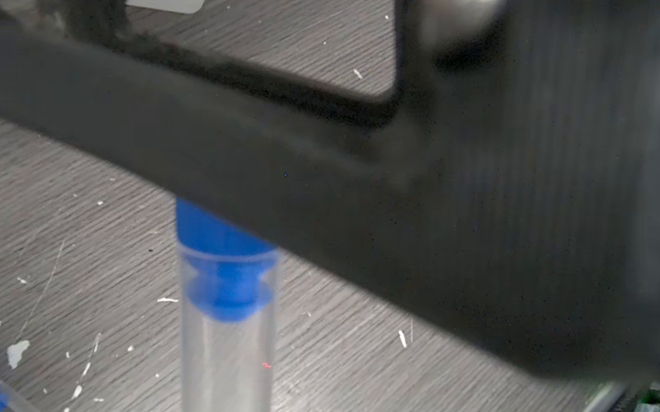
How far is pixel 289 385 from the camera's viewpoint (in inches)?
8.53

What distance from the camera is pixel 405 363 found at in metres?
0.255

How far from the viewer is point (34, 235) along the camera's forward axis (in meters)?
0.172

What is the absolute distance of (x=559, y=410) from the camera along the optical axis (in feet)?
0.991

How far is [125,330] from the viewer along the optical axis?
18.3 centimetres

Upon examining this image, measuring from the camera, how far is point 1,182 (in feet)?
0.559

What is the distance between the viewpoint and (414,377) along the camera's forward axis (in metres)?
0.256

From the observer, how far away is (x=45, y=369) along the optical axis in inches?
6.37

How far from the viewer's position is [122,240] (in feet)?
0.629
